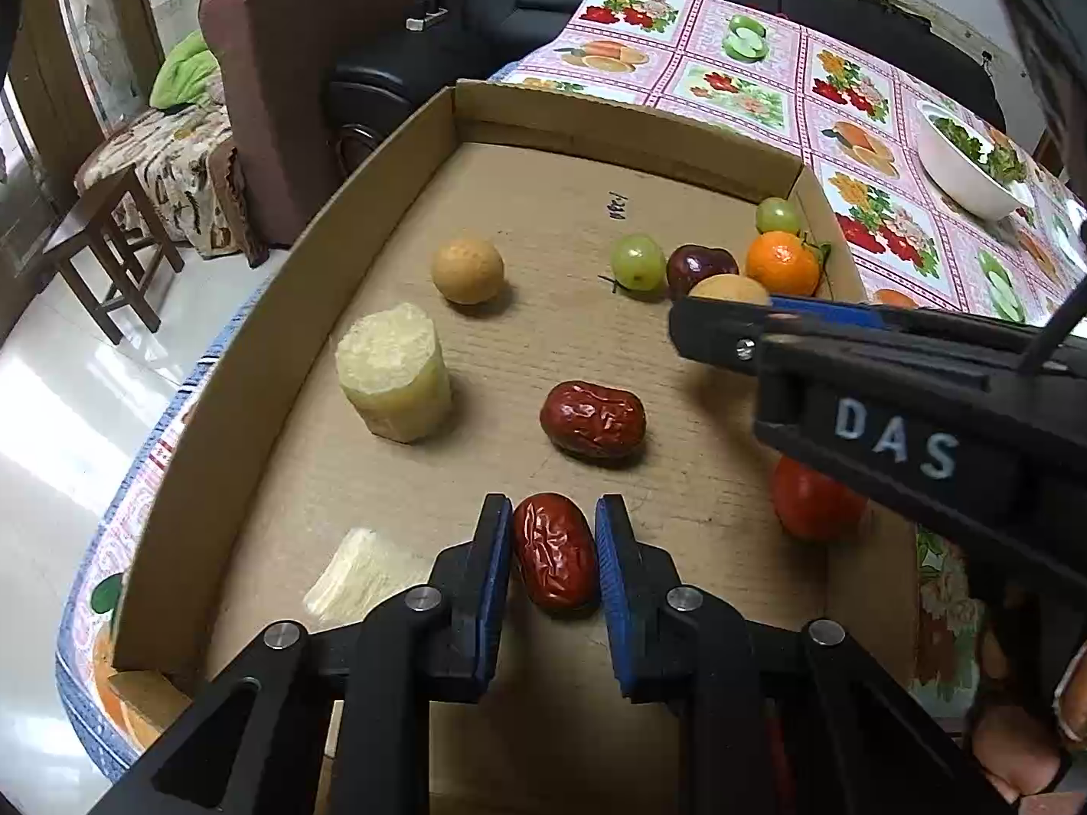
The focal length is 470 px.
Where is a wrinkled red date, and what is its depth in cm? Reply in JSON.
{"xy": [585, 418], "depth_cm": 13.4}
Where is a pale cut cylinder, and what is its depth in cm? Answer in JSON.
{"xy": [390, 360], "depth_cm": 12.5}
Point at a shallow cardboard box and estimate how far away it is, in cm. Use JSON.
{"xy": [552, 777], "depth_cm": 9.4}
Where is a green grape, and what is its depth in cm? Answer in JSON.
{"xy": [637, 259], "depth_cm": 17.4}
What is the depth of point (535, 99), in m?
0.22
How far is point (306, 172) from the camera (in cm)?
110.5
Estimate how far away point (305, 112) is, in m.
0.98
